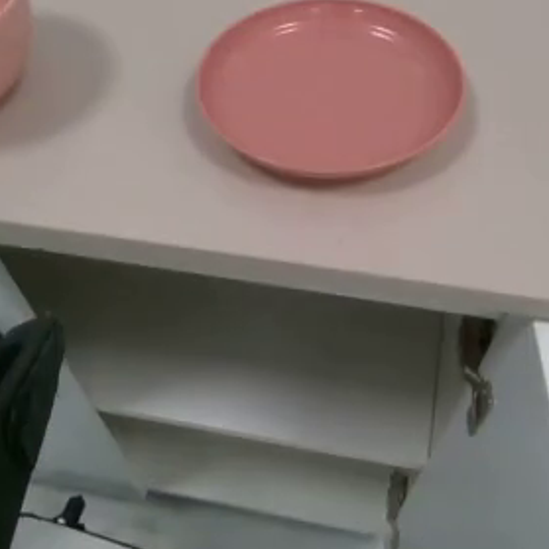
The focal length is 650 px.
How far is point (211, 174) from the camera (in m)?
0.39
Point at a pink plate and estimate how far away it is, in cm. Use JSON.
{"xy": [333, 83], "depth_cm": 42.7}
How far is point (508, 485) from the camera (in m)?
0.39
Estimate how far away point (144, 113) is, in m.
0.42
